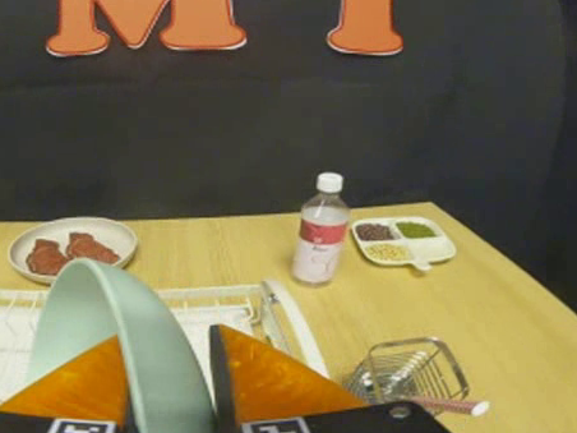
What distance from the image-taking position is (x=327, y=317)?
0.50 meters

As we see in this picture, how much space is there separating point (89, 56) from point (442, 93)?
0.67 meters

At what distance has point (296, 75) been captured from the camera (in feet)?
2.28

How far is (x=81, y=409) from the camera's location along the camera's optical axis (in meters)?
0.08

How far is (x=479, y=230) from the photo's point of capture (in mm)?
970

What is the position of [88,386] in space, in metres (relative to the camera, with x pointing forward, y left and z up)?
(0.093, 0.049, -0.053)

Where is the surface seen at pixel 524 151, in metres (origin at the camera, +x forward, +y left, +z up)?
(0.878, -0.579, 0.155)

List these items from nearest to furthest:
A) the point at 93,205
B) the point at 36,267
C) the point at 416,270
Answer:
the point at 36,267, the point at 416,270, the point at 93,205

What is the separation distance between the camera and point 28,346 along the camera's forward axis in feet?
1.24

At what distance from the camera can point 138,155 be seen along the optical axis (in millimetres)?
706

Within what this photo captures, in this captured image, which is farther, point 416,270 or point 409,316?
point 416,270

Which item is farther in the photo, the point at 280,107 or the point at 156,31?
the point at 280,107

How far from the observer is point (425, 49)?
0.72 metres

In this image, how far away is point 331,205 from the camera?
50.3 centimetres

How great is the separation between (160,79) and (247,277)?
0.40m

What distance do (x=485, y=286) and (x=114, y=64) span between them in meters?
0.73

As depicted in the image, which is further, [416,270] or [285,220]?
[285,220]

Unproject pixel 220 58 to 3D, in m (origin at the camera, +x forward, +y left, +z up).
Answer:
(0.651, 0.103, 0.304)

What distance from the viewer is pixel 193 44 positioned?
0.63 metres

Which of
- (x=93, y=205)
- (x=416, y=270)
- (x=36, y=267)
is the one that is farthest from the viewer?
(x=93, y=205)

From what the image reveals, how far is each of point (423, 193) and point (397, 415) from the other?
84.8cm

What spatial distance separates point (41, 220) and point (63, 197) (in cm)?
8.2

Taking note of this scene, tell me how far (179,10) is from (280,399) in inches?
26.93
